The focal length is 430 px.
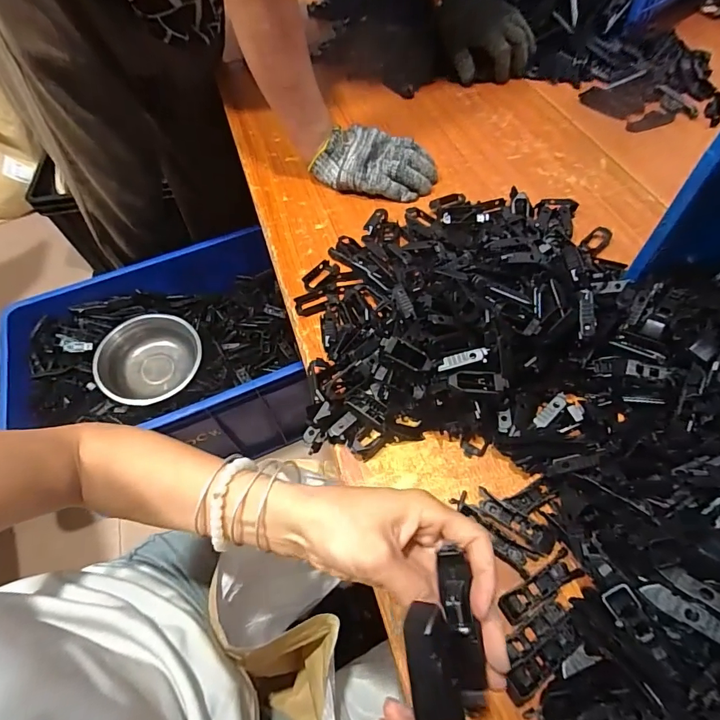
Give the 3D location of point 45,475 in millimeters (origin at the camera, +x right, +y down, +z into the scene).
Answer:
(-212, 78, 288)

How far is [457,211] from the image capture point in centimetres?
52.7

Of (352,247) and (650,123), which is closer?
(352,247)

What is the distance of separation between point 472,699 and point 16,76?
930 mm

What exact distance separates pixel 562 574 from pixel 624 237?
418 millimetres

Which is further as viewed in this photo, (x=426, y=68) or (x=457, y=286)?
(x=426, y=68)

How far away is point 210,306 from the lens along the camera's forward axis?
3.460 feet

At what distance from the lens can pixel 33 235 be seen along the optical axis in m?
1.553

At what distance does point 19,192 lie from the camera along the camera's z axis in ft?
4.630

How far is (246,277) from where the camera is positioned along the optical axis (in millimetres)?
1060

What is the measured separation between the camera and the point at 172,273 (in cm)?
102.6

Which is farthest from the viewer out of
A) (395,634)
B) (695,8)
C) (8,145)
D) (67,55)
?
(8,145)

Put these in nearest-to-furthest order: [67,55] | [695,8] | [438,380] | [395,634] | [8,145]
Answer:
[395,634] → [438,380] → [67,55] → [695,8] → [8,145]

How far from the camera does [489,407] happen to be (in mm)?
393

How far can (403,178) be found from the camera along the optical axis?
0.572 m

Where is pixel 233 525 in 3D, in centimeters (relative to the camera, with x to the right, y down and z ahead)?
(-8.2, 10.6, 27.6)

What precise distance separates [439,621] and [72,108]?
2.696ft

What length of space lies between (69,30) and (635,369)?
0.797 metres

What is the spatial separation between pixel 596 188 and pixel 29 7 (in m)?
0.777

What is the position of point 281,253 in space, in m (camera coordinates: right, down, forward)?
(-0.101, -0.137, 0.547)

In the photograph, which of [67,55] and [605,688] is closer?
[605,688]

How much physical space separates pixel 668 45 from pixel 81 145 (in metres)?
0.967

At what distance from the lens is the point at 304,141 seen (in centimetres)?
56.1
